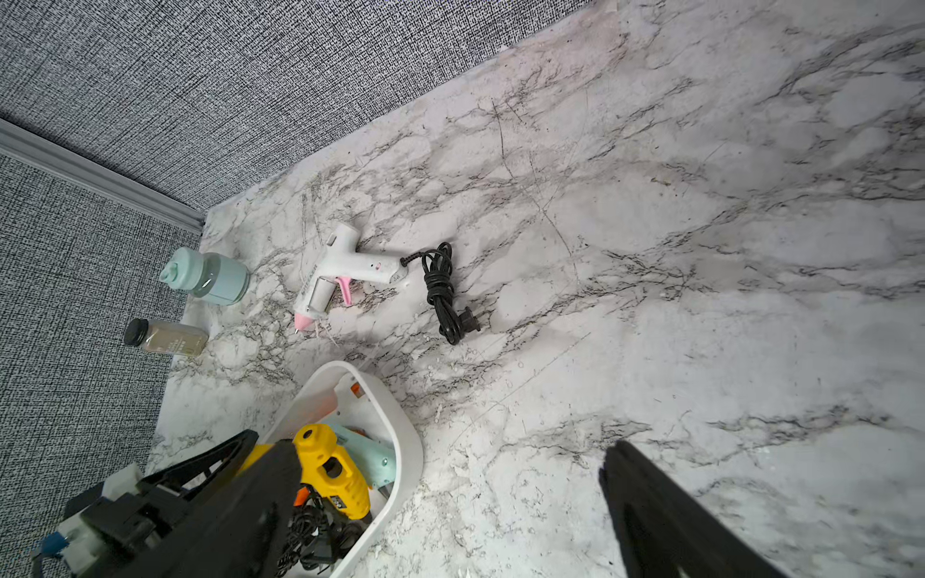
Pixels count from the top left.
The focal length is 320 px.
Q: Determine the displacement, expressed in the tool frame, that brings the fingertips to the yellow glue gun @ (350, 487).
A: Move 92 millimetres to the left, 199 millimetres down and 120 millimetres forward.
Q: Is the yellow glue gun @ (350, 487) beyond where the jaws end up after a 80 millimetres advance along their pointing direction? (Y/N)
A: Y.
